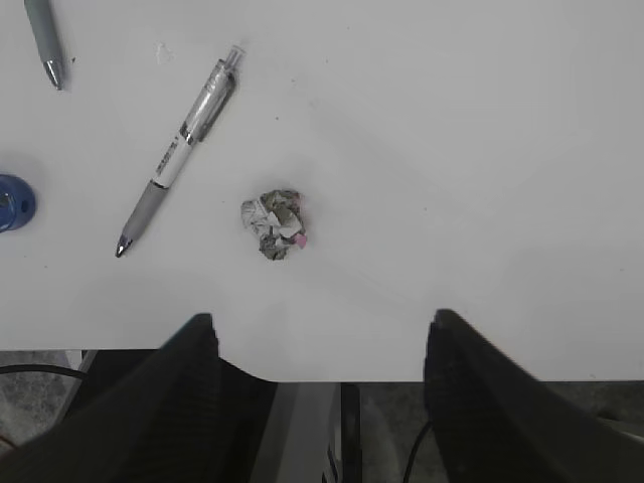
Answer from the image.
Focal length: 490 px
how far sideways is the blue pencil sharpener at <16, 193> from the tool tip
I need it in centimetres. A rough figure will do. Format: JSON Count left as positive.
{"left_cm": 18}

